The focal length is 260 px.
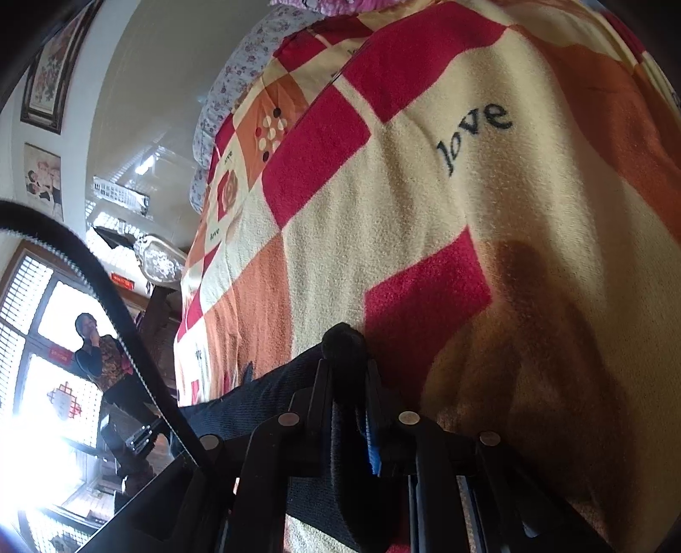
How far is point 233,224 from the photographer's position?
0.990ft

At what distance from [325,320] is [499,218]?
125 mm

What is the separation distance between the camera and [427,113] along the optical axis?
0.123 m

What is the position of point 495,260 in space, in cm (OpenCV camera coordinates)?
(5.3, -1.4, 7.9)

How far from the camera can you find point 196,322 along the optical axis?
1.381ft

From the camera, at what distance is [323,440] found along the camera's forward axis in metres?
0.072

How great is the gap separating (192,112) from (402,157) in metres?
1.339

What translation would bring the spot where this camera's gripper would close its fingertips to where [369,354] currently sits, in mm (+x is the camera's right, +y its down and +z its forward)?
(13, -9, 6)

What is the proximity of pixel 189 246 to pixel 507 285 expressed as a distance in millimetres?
1989

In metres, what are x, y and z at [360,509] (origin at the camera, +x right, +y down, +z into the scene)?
(0.008, 0.092, 0.089)

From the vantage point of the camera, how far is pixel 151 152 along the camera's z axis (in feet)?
3.281

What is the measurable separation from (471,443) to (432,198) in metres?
0.118

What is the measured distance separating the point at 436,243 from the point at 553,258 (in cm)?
6.3

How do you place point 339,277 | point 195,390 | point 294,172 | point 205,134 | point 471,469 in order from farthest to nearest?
point 205,134 > point 195,390 > point 294,172 > point 339,277 > point 471,469

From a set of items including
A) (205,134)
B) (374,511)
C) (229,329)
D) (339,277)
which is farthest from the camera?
(205,134)

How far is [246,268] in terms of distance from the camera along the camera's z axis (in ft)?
0.911

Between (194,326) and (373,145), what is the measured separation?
1.426 ft

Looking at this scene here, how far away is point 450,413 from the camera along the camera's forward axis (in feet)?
0.289

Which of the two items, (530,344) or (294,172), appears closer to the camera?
(530,344)

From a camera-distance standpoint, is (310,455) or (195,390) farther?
(195,390)

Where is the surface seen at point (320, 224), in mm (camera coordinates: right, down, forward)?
(-17, -59, 195)

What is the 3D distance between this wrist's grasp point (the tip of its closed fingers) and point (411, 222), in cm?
8.9

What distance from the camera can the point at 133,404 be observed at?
1321mm

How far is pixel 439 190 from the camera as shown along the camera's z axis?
0.124 m

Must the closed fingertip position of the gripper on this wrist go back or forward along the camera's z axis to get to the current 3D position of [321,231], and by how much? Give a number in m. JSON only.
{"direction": "forward", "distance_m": 0.065}

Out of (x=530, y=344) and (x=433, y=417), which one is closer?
(x=530, y=344)

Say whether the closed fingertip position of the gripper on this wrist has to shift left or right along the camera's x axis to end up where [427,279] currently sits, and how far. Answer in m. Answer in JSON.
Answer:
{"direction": "right", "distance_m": 0.039}
